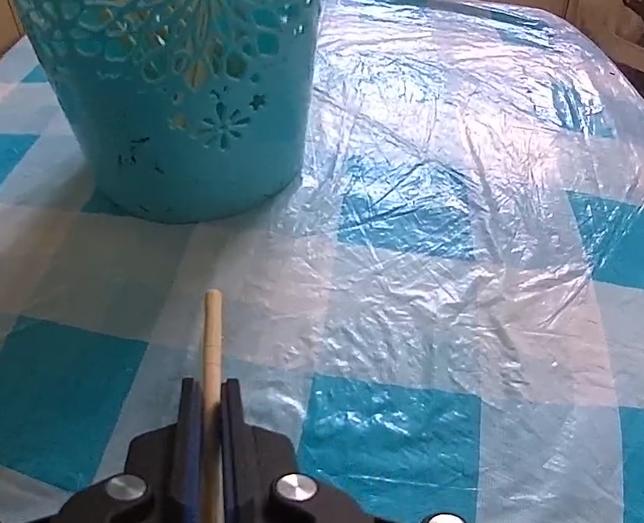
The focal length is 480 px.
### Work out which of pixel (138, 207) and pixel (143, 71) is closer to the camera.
Pixel (143, 71)

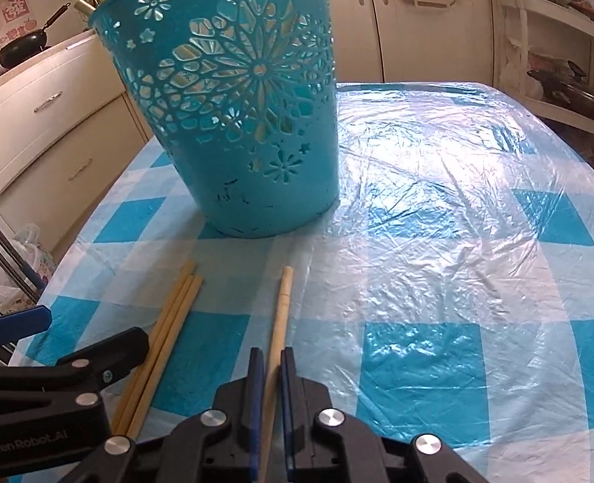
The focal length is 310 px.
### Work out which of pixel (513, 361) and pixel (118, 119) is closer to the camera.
Pixel (513, 361)

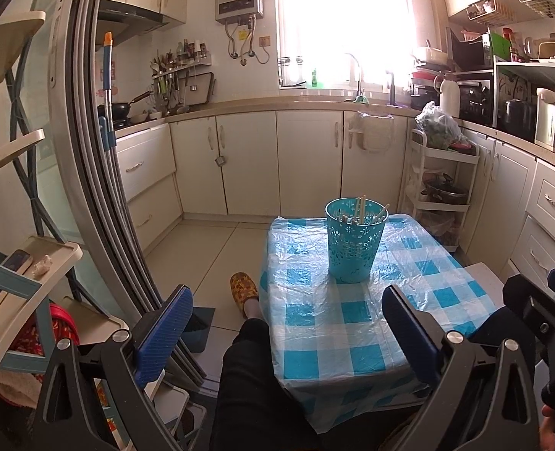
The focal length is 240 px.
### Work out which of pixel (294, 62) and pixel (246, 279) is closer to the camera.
Pixel (246, 279)

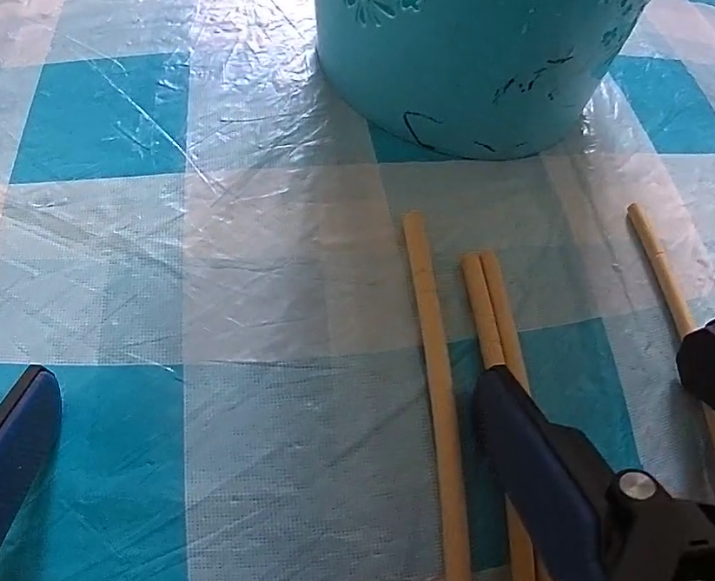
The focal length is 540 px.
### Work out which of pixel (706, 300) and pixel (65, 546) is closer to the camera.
Pixel (65, 546)

